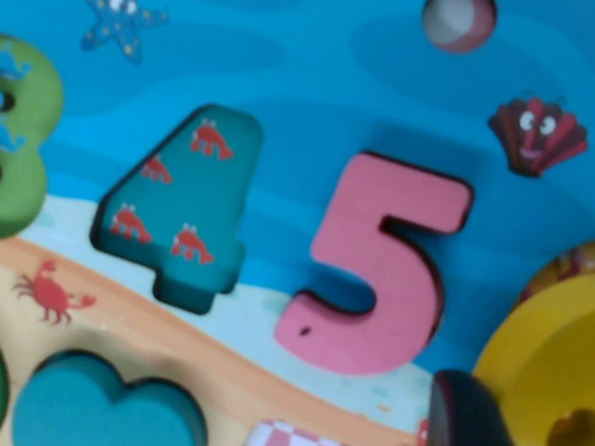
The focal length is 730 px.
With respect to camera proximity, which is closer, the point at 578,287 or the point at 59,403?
the point at 578,287

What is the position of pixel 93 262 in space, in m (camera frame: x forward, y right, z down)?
(0.141, -0.040, 0.008)

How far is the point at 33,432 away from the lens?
136mm

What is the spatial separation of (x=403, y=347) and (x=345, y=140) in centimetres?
3.9

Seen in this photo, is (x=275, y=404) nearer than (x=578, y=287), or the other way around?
(x=578, y=287)

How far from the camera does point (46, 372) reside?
13.6 cm

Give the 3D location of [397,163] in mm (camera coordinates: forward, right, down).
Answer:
(128, 17, -10)

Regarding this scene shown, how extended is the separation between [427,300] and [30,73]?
0.086 m

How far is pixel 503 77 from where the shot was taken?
0.129 metres

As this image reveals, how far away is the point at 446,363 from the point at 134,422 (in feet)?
0.191

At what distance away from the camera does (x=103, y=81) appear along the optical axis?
0.138 m

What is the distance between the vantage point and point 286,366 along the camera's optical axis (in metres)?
0.137

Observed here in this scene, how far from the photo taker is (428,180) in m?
0.127

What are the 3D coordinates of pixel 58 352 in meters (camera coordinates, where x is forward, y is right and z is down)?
(0.143, -0.047, 0.026)

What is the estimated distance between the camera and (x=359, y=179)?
0.128 m

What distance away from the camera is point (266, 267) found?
137 mm

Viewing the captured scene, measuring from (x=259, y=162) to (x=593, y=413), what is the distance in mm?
69

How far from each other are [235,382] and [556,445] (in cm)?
5.7

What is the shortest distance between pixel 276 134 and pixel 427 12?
34 mm

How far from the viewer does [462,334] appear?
0.440ft
